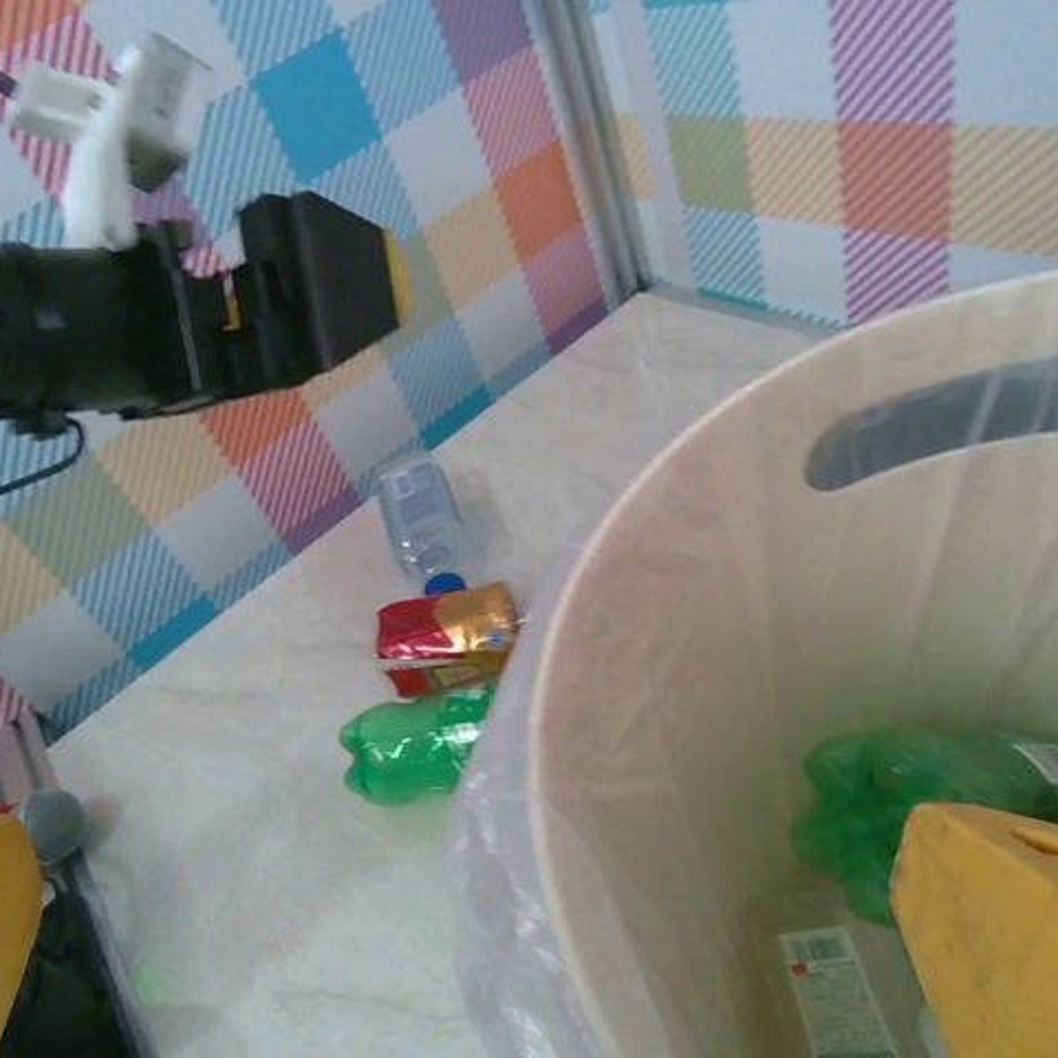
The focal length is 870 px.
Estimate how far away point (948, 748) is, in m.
0.284
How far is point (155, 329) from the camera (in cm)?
29.9
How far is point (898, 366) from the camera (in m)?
0.248
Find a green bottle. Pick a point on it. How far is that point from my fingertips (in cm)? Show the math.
Where the fingertips would meet: pixel (464, 858), depth ≈ 9.3 cm
Green bottle: pixel (415, 739), depth ≈ 51.3 cm
Ahead = object depth - fingertip depth = 51.3 - 9.3 = 42.0 cm
Right of the fingertips ≈ -2.2 cm
Down from the fingertips ≈ 8.8 cm
Distance = √(ahead² + right² + down²) = √(42.0² + (-2.2)² + 8.8²) = 43.0 cm
